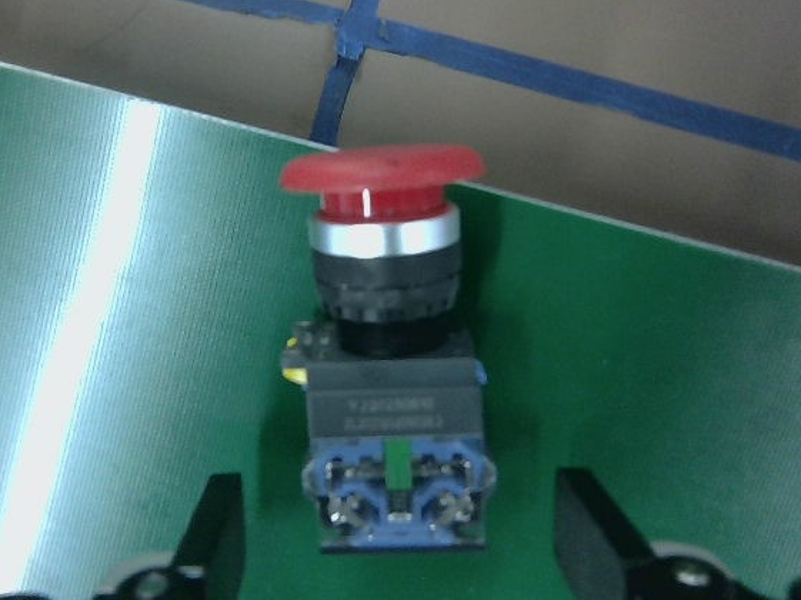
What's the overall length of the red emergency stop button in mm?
35 mm

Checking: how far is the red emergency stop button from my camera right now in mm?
128 mm

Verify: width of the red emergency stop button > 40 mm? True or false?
false

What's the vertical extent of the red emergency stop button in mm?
23 mm

